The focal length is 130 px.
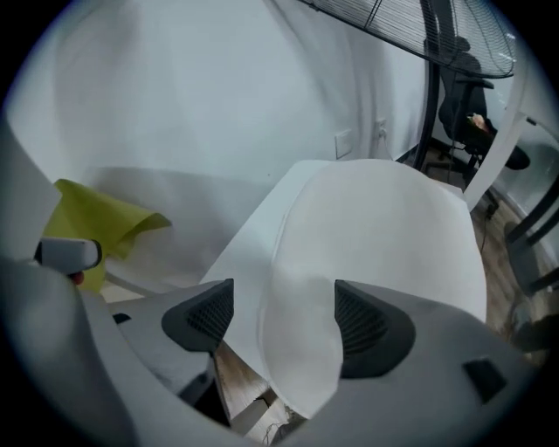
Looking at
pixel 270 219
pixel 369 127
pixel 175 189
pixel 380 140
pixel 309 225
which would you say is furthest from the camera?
pixel 380 140

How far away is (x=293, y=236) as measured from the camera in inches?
6.85

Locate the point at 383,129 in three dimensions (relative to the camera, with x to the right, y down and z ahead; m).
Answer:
(0.494, -0.439, 0.469)

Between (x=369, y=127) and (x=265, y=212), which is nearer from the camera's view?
(x=265, y=212)

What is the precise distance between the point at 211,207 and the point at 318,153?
390mm

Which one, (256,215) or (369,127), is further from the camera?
(369,127)

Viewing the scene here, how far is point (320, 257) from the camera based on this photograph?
14.6 centimetres

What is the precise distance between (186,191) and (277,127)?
296 mm

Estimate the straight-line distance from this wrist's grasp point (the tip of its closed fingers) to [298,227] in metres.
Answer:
0.09

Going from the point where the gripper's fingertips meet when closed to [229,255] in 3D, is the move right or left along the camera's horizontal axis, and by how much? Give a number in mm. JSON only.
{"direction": "left", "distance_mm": 82}

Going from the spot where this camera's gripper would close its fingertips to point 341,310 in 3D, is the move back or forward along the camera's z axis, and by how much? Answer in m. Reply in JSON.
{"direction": "back", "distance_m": 0.035}

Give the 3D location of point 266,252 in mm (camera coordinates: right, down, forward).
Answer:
(-22, 50, 198)

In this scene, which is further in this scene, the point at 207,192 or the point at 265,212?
the point at 207,192

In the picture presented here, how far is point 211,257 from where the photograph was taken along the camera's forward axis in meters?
0.48

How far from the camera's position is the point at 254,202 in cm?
43.0

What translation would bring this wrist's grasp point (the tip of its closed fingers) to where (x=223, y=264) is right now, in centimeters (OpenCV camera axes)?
(-9.1, 2.2, 9.9)

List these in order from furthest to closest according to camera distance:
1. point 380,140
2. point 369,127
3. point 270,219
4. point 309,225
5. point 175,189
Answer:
point 380,140, point 369,127, point 175,189, point 270,219, point 309,225

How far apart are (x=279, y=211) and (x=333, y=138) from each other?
0.37 meters

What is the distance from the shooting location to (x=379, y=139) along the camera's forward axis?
0.50 m

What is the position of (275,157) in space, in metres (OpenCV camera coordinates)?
(-0.016, -0.182, 0.363)

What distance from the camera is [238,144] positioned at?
0.971ft

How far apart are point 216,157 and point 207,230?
240mm

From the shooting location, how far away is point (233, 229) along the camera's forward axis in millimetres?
457

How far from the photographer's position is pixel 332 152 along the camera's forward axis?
439mm

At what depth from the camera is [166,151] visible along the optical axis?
8.76 inches

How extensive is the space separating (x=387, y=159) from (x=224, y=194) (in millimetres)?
920

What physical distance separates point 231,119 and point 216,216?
10.87 inches
